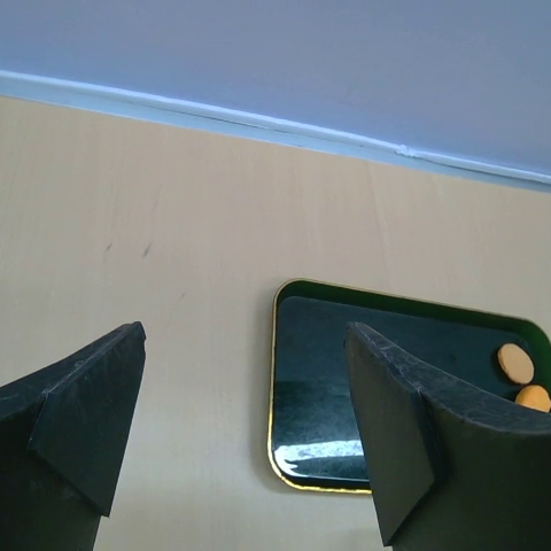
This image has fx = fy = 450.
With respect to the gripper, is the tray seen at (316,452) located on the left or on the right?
right
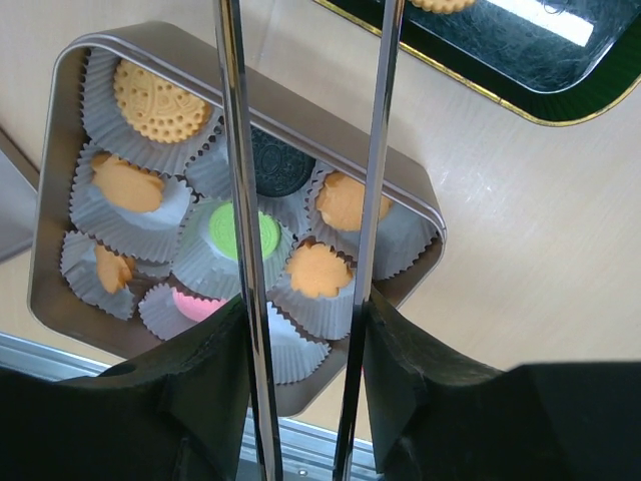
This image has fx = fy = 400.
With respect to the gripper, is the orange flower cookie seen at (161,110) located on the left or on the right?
left
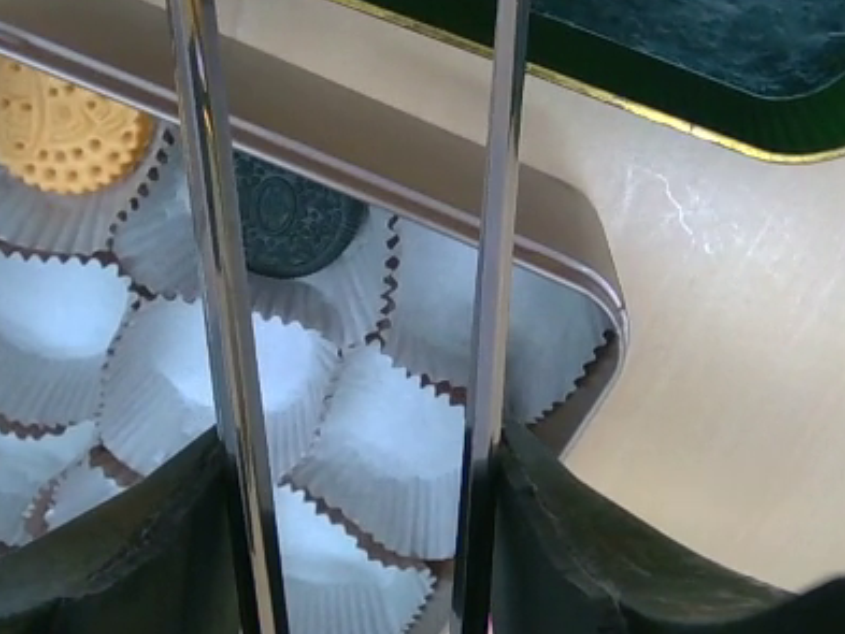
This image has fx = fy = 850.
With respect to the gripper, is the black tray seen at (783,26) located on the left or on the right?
right
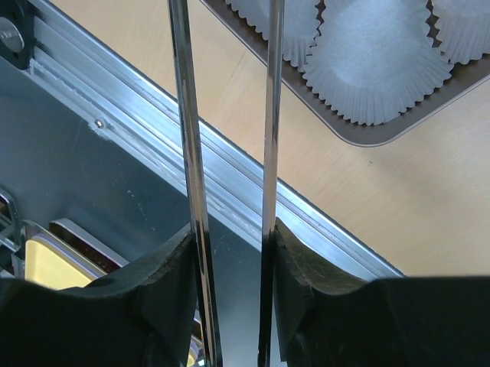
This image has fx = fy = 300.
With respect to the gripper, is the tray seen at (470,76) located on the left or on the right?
right
